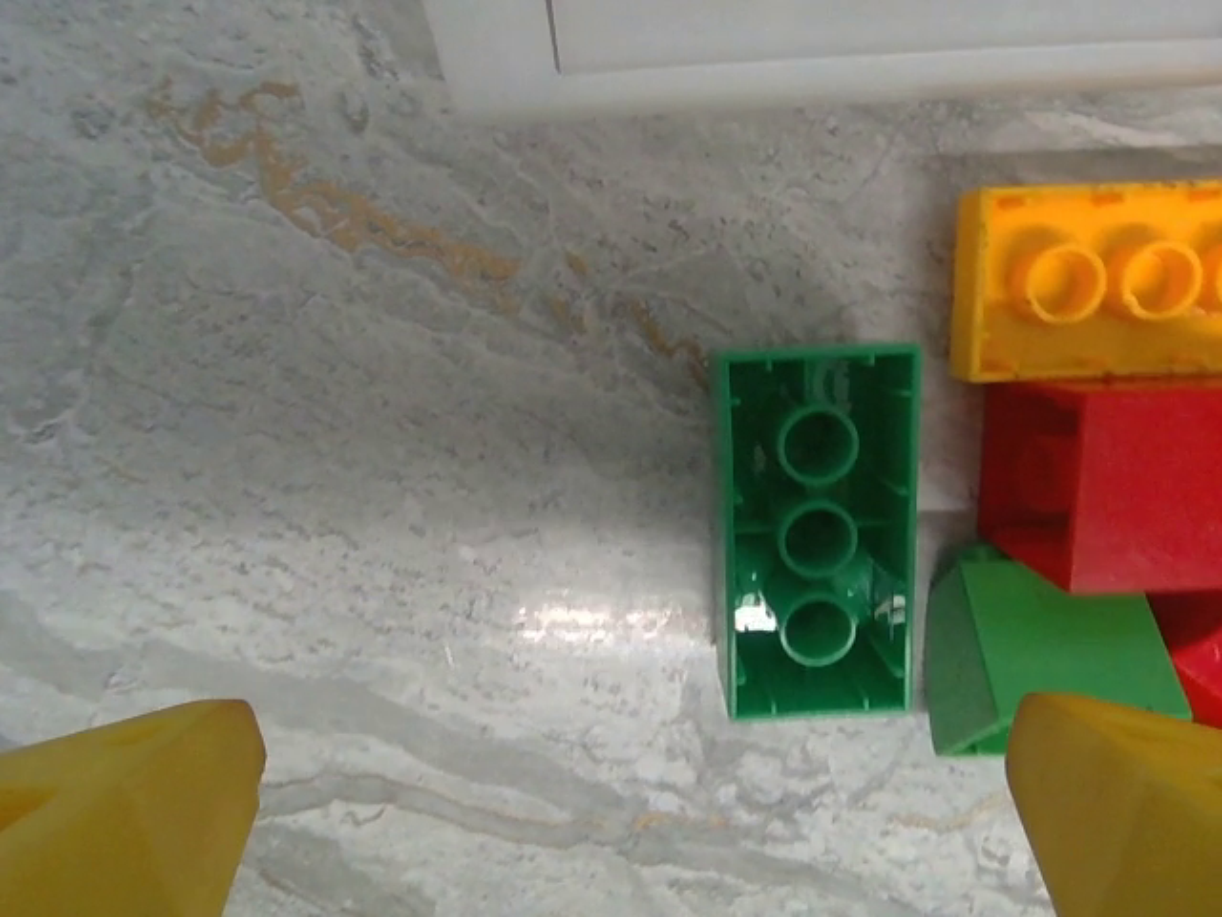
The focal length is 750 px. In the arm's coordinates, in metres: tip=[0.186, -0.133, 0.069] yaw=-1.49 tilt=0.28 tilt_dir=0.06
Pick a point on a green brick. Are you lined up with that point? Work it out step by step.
Green brick: at (816, 425)
Where the gripper would land: (628, 587)
Gap right in the image ≈ 0.031 m
Gap up in the image ≈ 0.035 m
Image right, in the arm's axes = (cos(yaw), sin(yaw)) = (cos(-1.49), sin(-1.49)) = (0.081, -0.997)
Image up, in the arm's axes = (-sin(yaw), cos(yaw)) = (0.997, 0.081)
Move = gap right · image right + gap up · image up = 0.031 · (0.081, -0.997) + 0.035 · (0.997, 0.081) = (0.037, -0.028) m
Goal = tip + move = (0.186, -0.133) + (0.037, -0.028) = (0.223, -0.161) m
Distance to move = √(0.037² + (-0.028)²) = 0.046 m
Lined up (within 0.02 m)? 0.046 ≥ 0.02, so no
